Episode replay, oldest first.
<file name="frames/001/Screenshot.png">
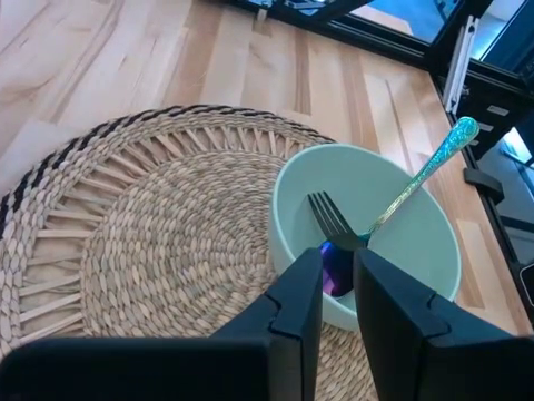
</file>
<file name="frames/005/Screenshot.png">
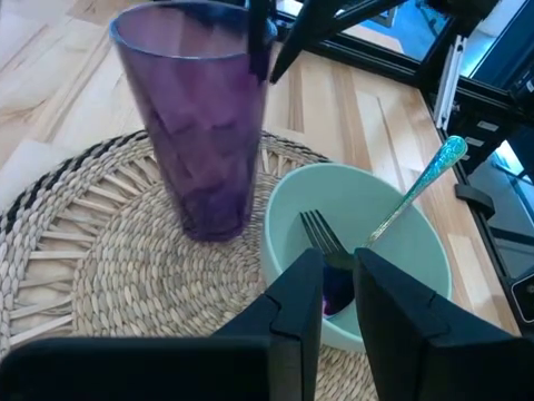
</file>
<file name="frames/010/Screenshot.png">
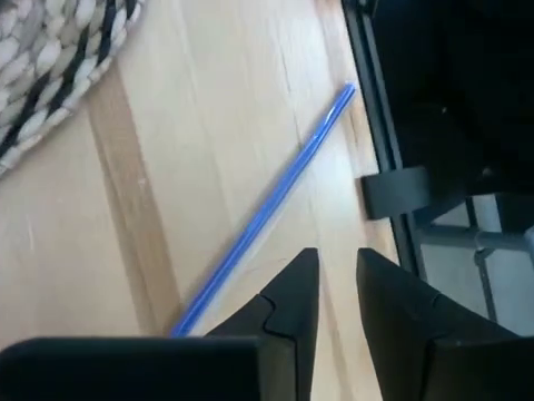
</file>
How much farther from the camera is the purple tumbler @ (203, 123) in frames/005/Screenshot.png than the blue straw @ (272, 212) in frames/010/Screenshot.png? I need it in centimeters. 4.1
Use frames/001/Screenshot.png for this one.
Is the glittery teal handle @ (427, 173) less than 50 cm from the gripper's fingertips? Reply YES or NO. YES.
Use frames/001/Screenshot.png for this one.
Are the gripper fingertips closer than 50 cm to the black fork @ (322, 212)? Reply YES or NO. YES.
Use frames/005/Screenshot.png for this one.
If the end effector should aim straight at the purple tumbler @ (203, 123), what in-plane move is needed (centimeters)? left 7.2, then up 2.8
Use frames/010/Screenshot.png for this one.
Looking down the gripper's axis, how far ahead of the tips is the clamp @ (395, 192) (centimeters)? 10.5
